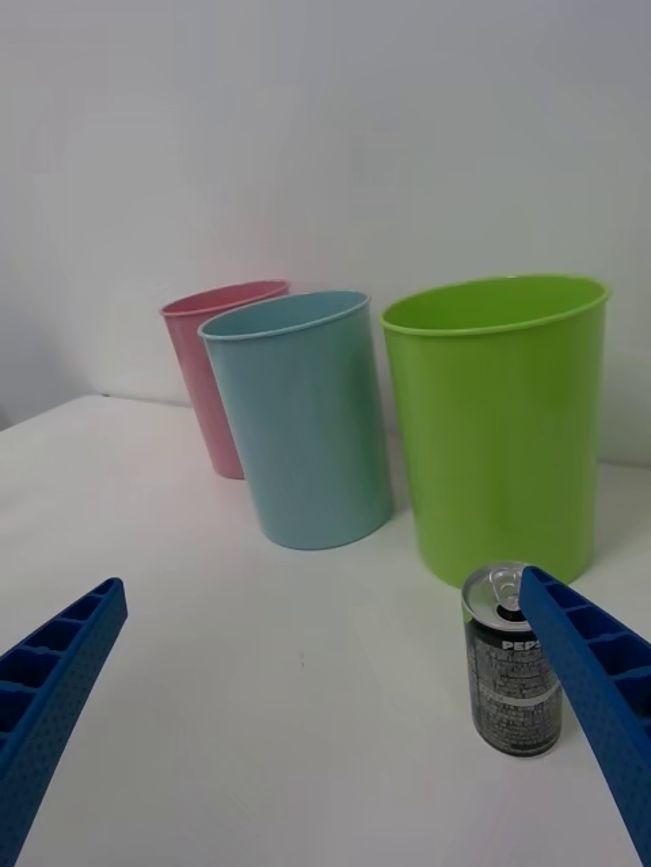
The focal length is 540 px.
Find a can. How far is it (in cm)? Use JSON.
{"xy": [511, 678], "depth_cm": 27.7}
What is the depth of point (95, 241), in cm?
93.5
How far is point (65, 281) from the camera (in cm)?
105.2
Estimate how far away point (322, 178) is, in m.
0.621
